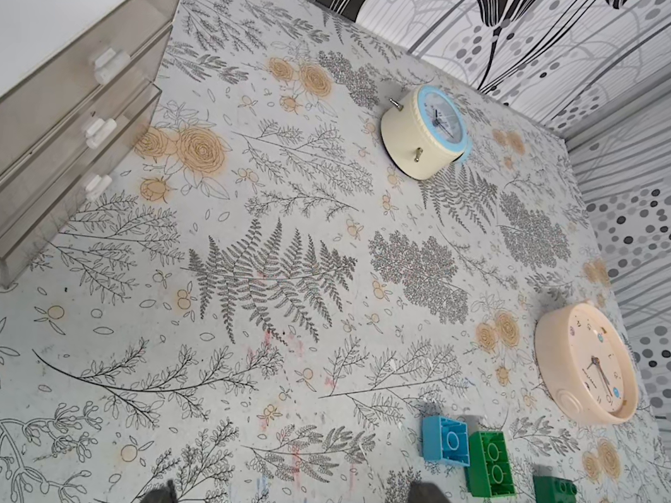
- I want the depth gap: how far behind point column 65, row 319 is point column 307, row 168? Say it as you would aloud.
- Seventeen centimetres
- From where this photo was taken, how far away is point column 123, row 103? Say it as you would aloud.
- Twenty-three centimetres
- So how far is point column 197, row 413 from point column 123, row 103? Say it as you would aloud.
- Eighteen centimetres
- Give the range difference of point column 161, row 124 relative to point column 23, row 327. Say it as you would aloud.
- Ten centimetres
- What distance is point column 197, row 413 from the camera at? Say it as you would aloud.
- Twenty-seven centimetres
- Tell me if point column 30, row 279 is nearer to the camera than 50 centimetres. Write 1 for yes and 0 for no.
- 1
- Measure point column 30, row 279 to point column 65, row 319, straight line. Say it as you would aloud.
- Three centimetres
